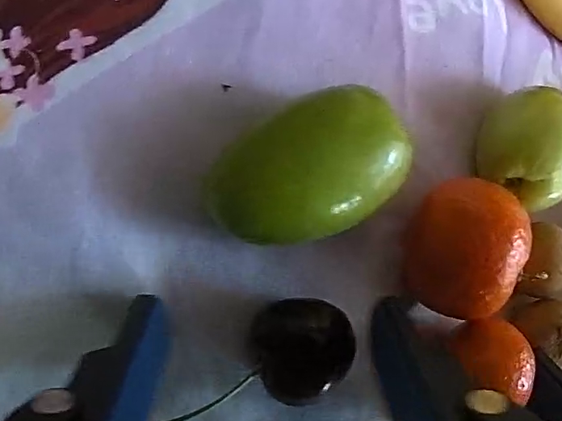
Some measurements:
Prompt: If rows were numbered upward starting from the bottom edge, which of the tangerine at x=466, y=244 or the dark cherry at x=299, y=339 would be in a higher-numbered row?
Response: The tangerine

Prompt: Which edge of the image, left or right, should be trimmed inward to remove the tangerine at x=466, y=244 while keeping the dark cherry at x=299, y=339?
Response: Right

Prompt: Sweeping your eyes right to left across the picture, which one do you see second, the dark cherry at x=299, y=339 or the tangerine at x=466, y=244?
Response: The dark cherry

